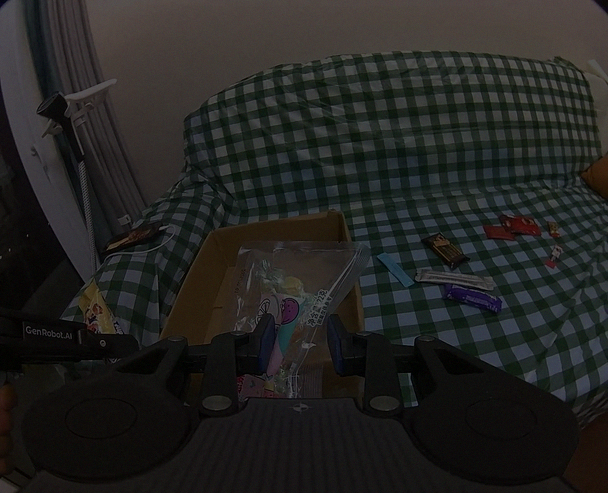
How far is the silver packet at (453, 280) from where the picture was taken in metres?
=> Estimated at 0.499 m.
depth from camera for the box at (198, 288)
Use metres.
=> It's about 0.495 m away.
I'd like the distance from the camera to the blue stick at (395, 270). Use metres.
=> About 0.569 m.
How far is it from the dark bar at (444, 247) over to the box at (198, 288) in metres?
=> ~0.516 m
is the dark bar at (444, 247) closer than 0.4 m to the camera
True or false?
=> False
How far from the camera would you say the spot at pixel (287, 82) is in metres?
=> Roughly 0.697 m from the viewpoint.
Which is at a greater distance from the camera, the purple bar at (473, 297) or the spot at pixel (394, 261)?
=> The spot at pixel (394, 261) lies farther out.
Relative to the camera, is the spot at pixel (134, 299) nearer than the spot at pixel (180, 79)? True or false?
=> True
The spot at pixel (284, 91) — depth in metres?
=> I'd say 0.705 m.
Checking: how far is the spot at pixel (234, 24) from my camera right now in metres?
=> 0.708 m.
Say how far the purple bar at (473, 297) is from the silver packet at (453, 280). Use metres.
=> My estimate is 0.068 m.
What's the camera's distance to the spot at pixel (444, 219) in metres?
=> I'd estimate 0.665 m.
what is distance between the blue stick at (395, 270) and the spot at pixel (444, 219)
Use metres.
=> Best guess: 0.232 m.
